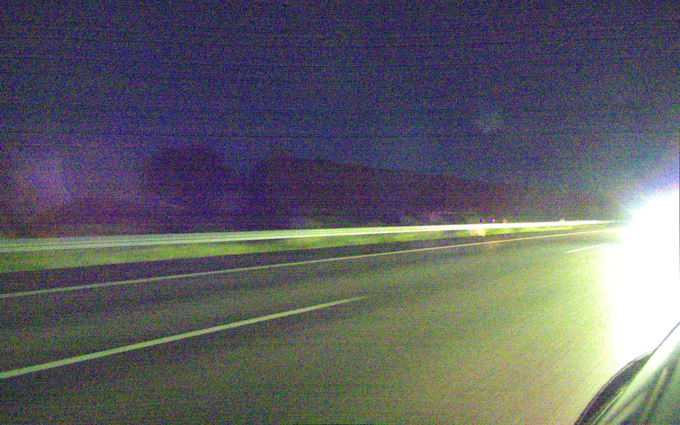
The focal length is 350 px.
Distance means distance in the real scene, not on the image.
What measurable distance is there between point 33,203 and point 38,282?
25725 mm

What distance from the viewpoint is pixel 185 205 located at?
157 ft

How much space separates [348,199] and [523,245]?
1148 cm

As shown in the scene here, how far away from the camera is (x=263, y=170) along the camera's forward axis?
132 feet

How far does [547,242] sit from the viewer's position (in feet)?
56.3

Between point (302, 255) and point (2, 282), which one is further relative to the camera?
point (302, 255)

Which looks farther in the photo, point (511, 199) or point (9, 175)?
point (511, 199)

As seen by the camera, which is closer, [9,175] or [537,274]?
[537,274]

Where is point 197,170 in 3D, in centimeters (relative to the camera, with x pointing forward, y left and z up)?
(4219, 1659, 434)

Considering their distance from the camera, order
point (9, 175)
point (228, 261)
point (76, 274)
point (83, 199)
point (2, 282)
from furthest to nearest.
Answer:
point (83, 199) → point (9, 175) → point (228, 261) → point (76, 274) → point (2, 282)

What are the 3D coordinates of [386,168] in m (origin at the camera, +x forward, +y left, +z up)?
(26.37, -3.83, 2.91)

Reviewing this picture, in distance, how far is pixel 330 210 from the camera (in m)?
22.6

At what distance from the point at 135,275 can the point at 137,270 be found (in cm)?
66

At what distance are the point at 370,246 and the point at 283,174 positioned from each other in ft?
27.3

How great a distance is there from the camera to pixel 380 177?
2591 cm

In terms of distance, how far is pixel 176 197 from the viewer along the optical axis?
4203 centimetres

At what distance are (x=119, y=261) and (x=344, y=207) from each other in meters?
15.2

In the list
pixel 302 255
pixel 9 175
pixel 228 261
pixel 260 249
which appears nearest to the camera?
pixel 228 261

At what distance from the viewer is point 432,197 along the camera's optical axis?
30.0 m

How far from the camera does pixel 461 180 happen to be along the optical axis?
32.9 meters

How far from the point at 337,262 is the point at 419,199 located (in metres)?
20.0

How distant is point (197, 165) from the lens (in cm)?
4189

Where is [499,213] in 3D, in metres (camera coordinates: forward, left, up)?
(35.70, -16.64, -0.53)
